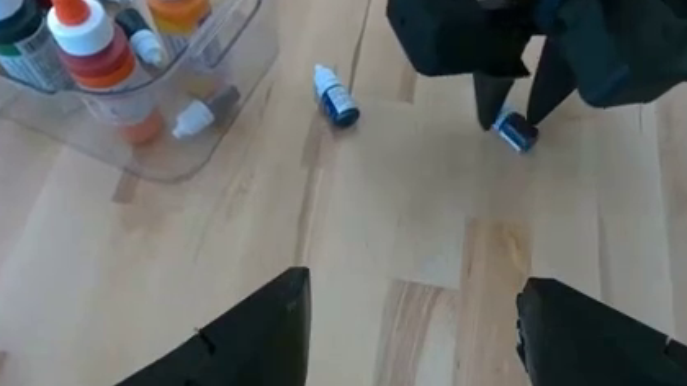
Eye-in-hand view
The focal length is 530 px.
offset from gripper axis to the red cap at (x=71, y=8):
Left: 16.2cm, up: 5.6cm.
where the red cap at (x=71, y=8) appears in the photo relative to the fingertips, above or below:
Above.
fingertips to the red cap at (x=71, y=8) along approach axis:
18.4cm.
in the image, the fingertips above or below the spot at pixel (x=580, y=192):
Below.
